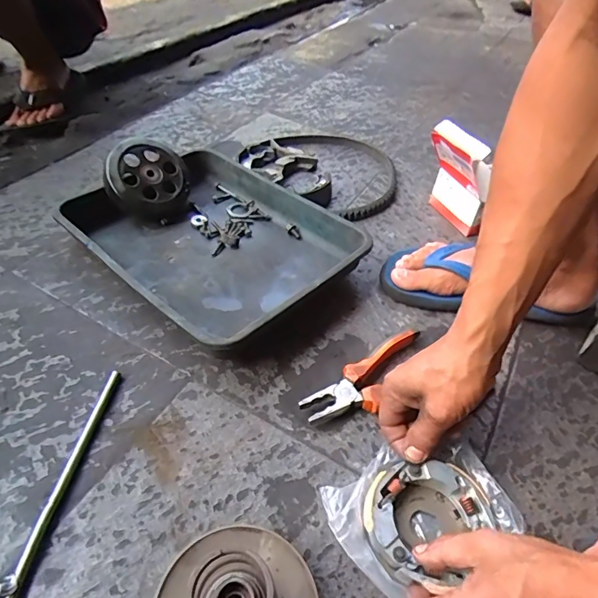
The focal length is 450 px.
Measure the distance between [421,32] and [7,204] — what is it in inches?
50.77

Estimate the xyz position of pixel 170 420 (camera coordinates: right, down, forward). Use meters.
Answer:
(-0.130, 0.122, 0.443)

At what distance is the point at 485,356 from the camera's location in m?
0.36

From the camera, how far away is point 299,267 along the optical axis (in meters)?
0.60

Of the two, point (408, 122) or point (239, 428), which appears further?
point (408, 122)

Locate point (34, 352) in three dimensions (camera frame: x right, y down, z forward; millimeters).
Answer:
(-291, 59, 483)

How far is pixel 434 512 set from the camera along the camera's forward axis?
395mm

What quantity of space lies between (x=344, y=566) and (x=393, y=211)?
1.693ft

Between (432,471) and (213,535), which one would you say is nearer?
(213,535)

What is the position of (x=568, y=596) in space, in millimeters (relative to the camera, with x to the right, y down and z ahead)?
(165, 182, 269)

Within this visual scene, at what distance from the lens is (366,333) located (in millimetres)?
540

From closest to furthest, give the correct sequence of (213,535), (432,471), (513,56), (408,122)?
(213,535) < (432,471) < (408,122) < (513,56)

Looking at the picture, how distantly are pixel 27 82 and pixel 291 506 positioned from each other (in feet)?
3.27

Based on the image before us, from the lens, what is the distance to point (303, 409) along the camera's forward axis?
0.46 m

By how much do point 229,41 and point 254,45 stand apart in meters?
0.10

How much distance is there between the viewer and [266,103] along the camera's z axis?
949mm

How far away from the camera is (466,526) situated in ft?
1.26

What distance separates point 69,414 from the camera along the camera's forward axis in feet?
1.43

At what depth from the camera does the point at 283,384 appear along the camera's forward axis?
47.9cm

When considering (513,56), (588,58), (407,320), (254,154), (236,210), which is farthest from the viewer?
(513,56)

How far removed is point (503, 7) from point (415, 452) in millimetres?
1738

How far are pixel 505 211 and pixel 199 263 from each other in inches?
14.81

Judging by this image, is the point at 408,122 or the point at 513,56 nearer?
the point at 408,122
